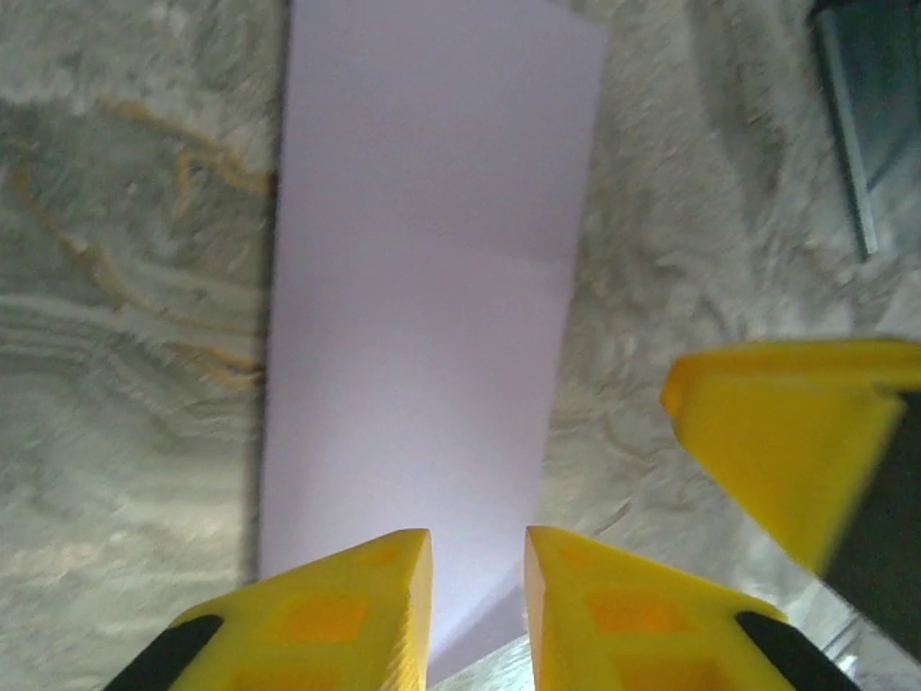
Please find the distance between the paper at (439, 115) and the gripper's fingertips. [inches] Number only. 4.0
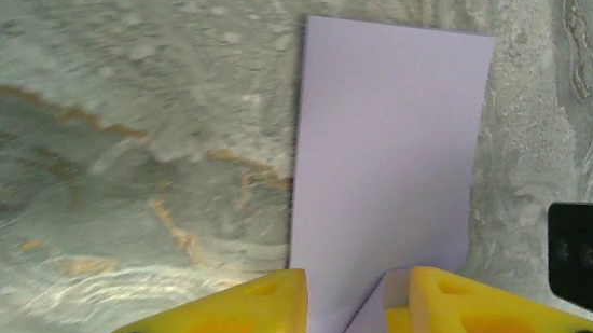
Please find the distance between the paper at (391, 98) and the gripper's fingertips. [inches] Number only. 3.2
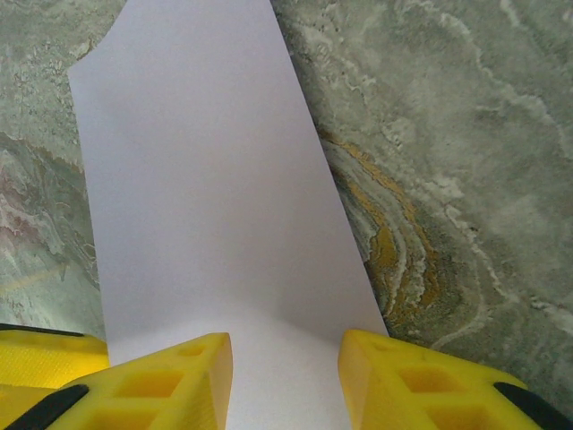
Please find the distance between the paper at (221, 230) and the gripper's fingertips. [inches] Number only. 1.6
